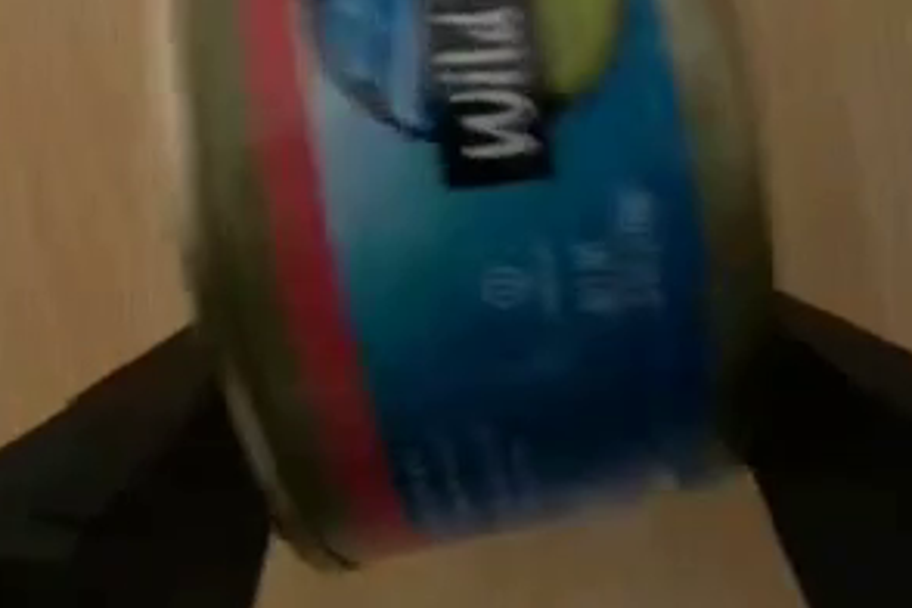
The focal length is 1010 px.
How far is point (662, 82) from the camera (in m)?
0.073
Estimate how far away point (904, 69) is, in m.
0.147
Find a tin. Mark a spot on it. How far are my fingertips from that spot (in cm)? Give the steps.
Where the fingertips would meet: at (524, 340), depth ≈ 11.0 cm
Tin: at (463, 141), depth ≈ 7.2 cm
Forward = object depth - fingertip depth = 7.2 - 11.0 = -3.8 cm
Right of the fingertips ≈ -0.8 cm
Down from the fingertips ≈ -2.1 cm
Total distance = √(forward² + right² + down²) = √((-3.8)² + (-0.8)² + (-2.1)²) = 4.4 cm
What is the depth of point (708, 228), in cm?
7.4
